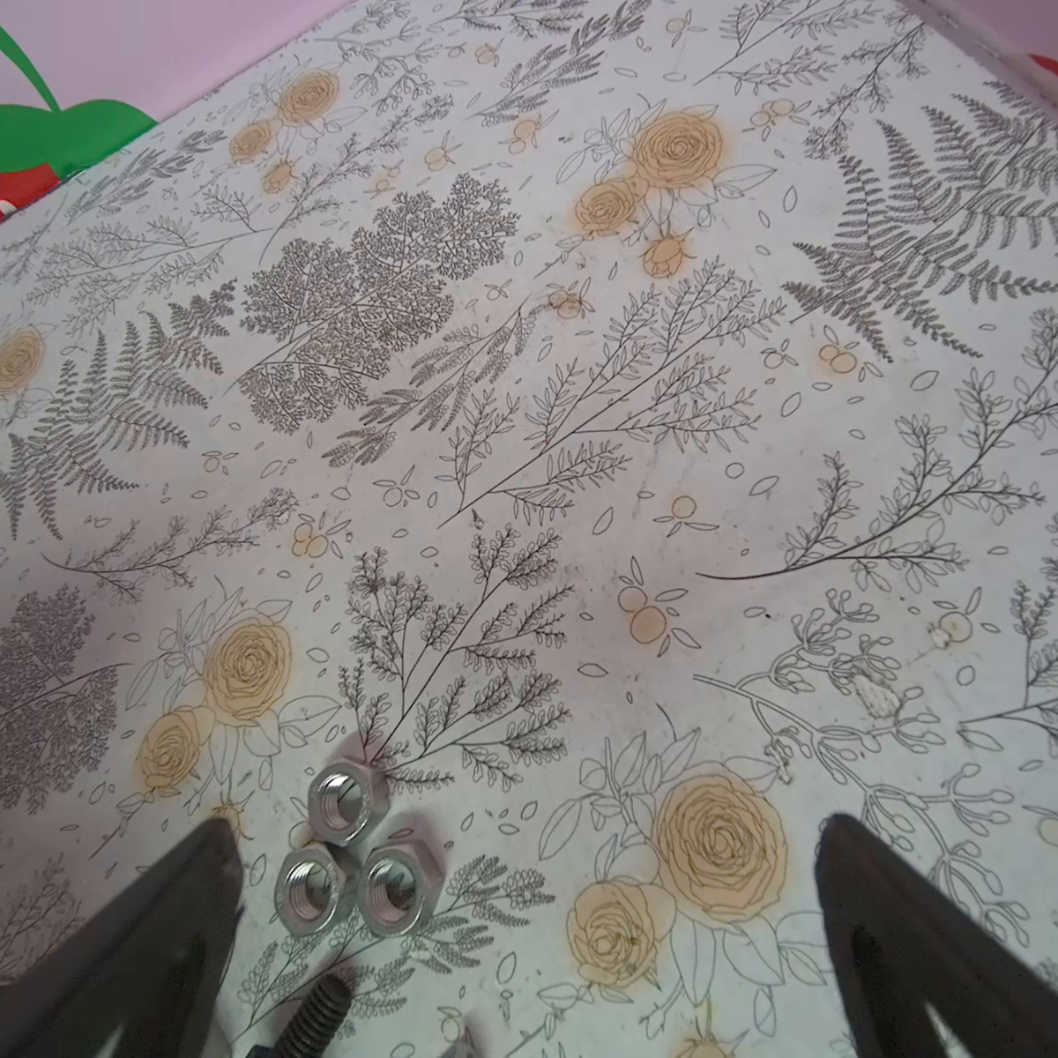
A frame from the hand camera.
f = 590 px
In this photo, of the silver nut at (400, 883) and the floral table cover at (612, 416), the one closer to the camera is the silver nut.
A grasp on the silver nut at (400, 883) requires a jaw opening of about 2.9 centimeters.
